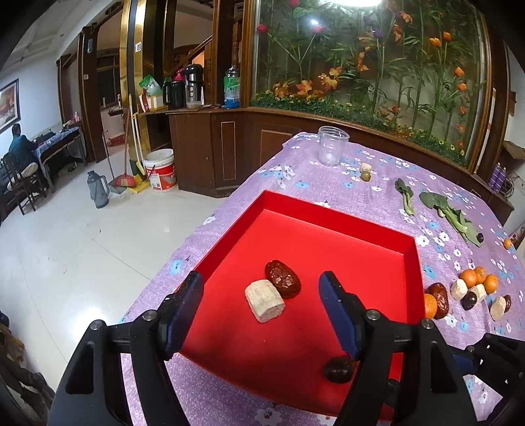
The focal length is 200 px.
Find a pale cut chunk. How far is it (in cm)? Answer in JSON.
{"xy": [264, 301], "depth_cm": 16.4}
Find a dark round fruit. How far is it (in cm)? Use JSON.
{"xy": [338, 369], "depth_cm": 11.8}
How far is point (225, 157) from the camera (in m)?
1.482
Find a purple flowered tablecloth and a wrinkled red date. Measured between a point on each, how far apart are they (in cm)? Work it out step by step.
Purple flowered tablecloth: at (361, 193), depth ≈ 36.8 cm
Wrinkled red date: at (282, 279), depth ≈ 18.8 cm
Offset in the image plane ≈ 21.0 cm
Depth offset = 36.8 - 18.8 = 18.0 cm
Total distance = √(offset in the image plane² + depth offset²) = √(21.0² + 18.0²) = 27.7 cm
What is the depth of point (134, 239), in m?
1.241
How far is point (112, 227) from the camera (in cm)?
130.8
